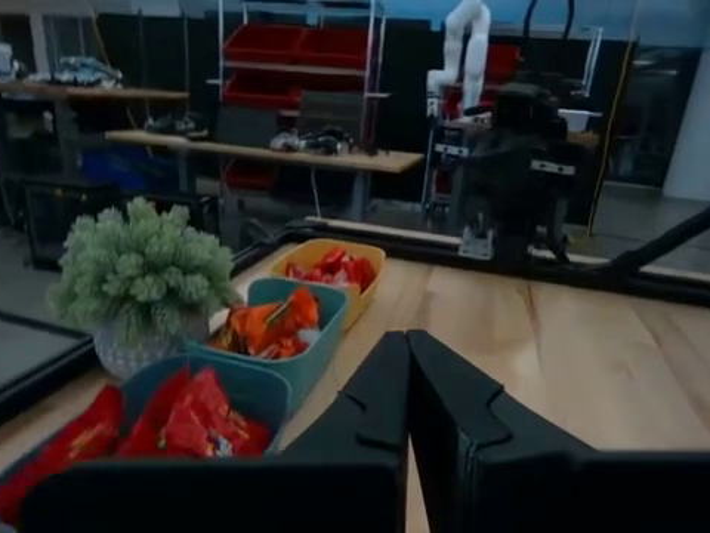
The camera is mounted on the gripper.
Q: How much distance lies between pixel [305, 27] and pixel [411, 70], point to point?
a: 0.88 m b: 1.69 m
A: a
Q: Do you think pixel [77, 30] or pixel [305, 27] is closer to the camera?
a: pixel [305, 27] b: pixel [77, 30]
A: a
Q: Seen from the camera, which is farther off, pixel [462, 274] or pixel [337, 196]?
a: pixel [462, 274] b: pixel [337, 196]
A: b
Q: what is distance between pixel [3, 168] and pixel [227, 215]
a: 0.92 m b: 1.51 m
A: b
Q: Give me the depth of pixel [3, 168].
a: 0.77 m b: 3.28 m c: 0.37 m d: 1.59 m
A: b
